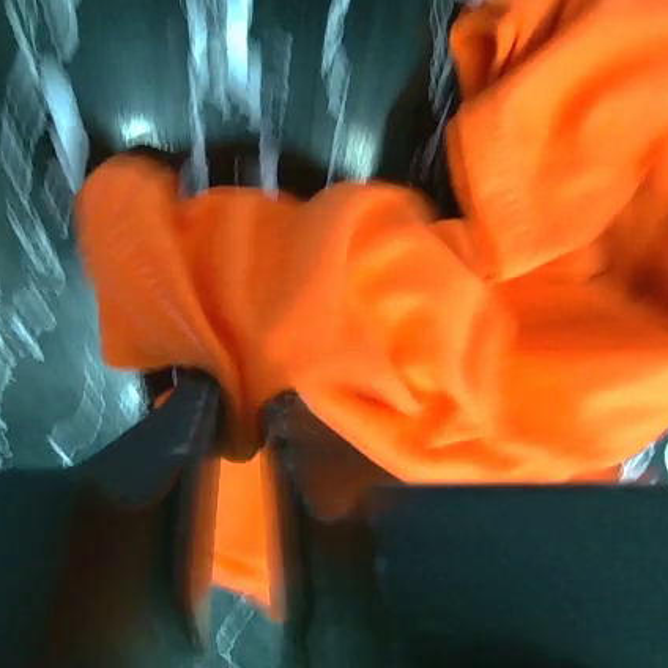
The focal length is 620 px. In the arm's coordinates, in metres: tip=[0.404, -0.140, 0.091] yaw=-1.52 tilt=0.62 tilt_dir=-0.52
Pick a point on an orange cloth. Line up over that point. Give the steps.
Orange cloth: pixel (583, 92)
Going straight down, the gripper lands at: (161, 276)
Gap right in the image ≈ 0.138 m
Gap up in the image ≈ 0.065 m
Image right, in the arm's axes = (cos(yaw), sin(yaw)) = (cos(-1.52), sin(-1.52)) = (0.051, -0.999)
Image up, in the arm's axes = (-sin(yaw), cos(yaw)) = (0.999, 0.051)
Move = gap right × image right + gap up × image up = 0.138 × (0.051, -0.999) + 0.065 × (0.999, 0.051) = (0.072, -0.135) m
New position = tip + move = (0.404, -0.140) + (0.072, -0.135) = (0.476, -0.275) m
Distance to move = √(0.072² + (-0.135)²) = 0.153 m
Lined up already (within 0.02 m)? 0.153 ≥ 0.02, so no
